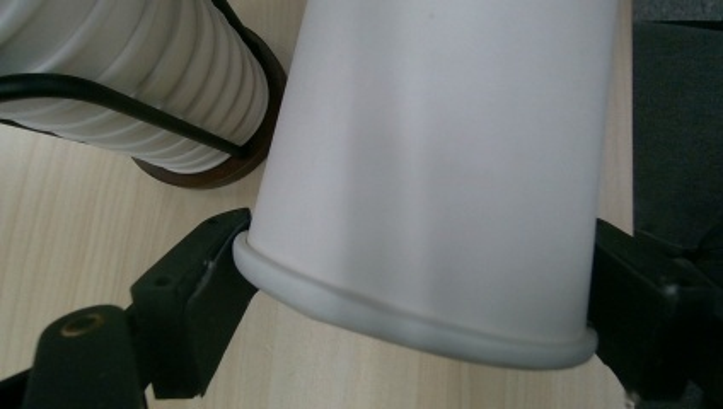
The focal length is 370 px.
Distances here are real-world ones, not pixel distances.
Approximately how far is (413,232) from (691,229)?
0.338 m

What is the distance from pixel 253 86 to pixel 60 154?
0.150 m

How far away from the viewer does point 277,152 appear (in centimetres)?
7.3

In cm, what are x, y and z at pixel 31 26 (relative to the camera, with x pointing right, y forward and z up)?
(-8.5, 9.5, 4.6)

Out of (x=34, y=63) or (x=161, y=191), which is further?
(x=161, y=191)

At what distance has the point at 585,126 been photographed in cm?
6.3

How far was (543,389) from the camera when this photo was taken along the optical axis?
0.630 ft

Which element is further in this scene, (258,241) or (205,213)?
(205,213)

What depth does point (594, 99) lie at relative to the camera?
6.4 centimetres

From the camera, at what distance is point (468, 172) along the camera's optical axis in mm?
57

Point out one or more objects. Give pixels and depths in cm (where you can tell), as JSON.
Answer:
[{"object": "black cable", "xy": [109, 96]}, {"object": "cup", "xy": [435, 171], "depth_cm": 5.7}]

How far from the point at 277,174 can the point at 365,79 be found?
24mm

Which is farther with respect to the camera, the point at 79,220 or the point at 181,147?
the point at 79,220

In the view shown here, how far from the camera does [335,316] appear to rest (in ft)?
0.184

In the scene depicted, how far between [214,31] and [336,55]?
0.403 feet

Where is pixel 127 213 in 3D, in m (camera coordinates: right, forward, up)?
(-0.147, 0.231, -0.006)

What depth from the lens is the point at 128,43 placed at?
11.8cm

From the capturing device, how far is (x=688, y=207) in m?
0.277
